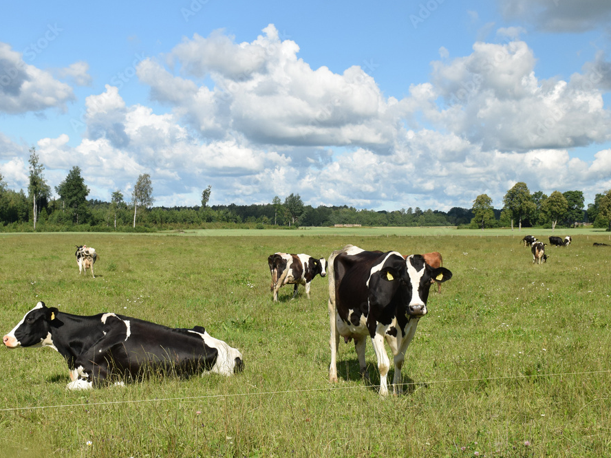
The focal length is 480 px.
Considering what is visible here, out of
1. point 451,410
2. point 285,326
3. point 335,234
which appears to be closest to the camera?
point 451,410

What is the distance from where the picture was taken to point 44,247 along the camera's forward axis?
40.4 meters

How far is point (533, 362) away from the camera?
7.73 m

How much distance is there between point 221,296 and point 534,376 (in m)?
10.9

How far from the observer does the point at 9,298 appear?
14.7 meters

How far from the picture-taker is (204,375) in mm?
7366

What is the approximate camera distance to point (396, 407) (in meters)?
5.93

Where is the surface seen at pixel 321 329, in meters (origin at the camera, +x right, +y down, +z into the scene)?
(0.38, 2.38, 11.36)

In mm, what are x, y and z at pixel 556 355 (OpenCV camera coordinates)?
(4081, 2067, 7939)

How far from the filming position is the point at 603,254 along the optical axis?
3310 centimetres

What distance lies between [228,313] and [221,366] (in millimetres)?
5037

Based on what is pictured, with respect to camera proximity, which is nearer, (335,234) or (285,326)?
(285,326)

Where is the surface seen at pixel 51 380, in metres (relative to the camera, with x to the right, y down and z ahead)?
(-4.11, 2.46, 7.66)

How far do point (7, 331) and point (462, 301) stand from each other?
12.2 meters

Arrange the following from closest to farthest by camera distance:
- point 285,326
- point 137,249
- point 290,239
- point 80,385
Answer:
point 80,385 → point 285,326 → point 137,249 → point 290,239

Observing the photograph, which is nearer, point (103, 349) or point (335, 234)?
point (103, 349)

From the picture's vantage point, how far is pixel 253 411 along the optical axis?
17.5 feet

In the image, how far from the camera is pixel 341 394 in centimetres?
675

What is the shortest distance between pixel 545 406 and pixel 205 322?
7864mm

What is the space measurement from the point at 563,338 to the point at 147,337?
8.00 m

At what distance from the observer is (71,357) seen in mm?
7642

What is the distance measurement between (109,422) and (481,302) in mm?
12111

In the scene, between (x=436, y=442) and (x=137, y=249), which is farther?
(x=137, y=249)
